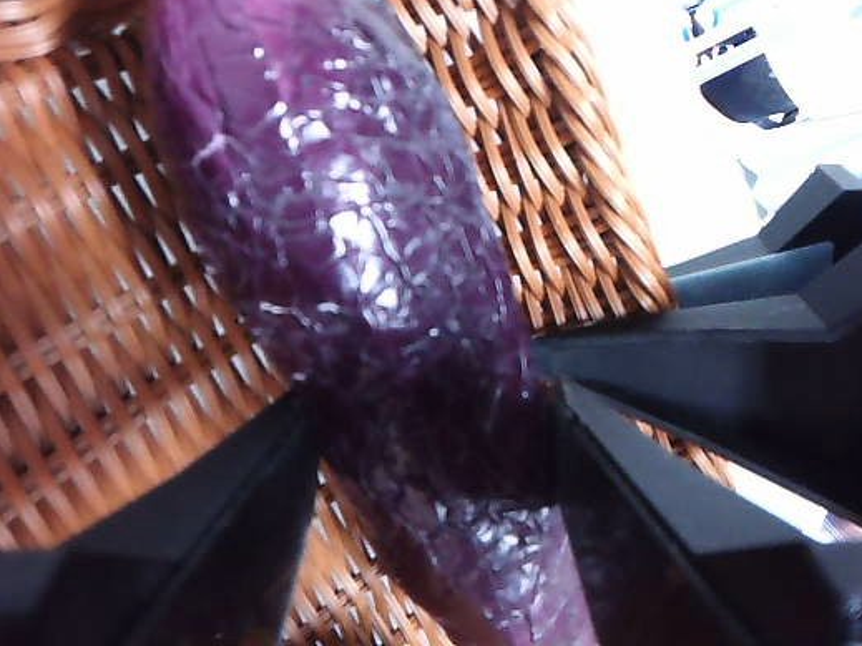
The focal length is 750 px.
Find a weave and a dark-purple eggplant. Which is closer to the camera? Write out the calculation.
Weave: at (42, 331), depth ≈ 15.1 cm
Dark-purple eggplant: at (341, 213), depth ≈ 9.9 cm
Depths: 9.9 < 15.1
Closer to the camera: dark-purple eggplant
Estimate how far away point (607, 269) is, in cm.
18.1
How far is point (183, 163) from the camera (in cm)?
10.0
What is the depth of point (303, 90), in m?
0.095
